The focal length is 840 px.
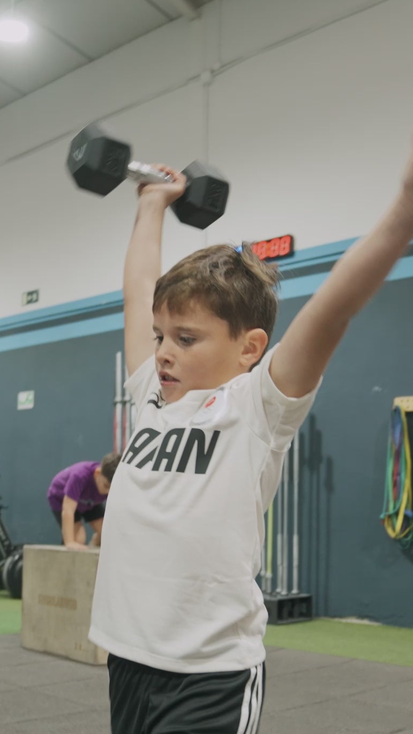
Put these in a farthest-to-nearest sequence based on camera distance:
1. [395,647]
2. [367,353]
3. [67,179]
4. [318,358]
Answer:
[67,179], [367,353], [395,647], [318,358]

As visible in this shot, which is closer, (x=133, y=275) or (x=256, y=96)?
(x=133, y=275)

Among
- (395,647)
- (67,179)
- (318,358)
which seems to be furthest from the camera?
(67,179)

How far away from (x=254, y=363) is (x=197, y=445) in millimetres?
192

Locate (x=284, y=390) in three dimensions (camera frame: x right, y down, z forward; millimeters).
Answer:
(100, 30, 1067)

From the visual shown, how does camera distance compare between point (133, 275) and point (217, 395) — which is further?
point (133, 275)

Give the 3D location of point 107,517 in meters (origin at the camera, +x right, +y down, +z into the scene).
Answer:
(-0.14, 0.22, 1.20)

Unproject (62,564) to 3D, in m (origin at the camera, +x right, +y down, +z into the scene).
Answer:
(-0.67, 0.92, 3.88)

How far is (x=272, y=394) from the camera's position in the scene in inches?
42.4

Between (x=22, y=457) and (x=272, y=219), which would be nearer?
(x=272, y=219)

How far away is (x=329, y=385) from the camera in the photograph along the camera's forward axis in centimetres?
551

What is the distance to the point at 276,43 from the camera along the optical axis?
20.0 ft

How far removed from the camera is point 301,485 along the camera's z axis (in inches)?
218

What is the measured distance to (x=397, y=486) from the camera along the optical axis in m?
5.04

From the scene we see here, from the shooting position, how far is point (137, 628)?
1.07 metres

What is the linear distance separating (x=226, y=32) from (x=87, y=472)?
3.52m

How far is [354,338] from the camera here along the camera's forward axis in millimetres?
5391

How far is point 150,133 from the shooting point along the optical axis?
685 centimetres

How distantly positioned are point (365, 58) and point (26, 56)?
10.5 feet

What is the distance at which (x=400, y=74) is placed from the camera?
5363 millimetres

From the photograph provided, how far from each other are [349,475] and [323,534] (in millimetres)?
432

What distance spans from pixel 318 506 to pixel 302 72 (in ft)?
9.78

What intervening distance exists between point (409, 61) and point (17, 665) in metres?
4.20
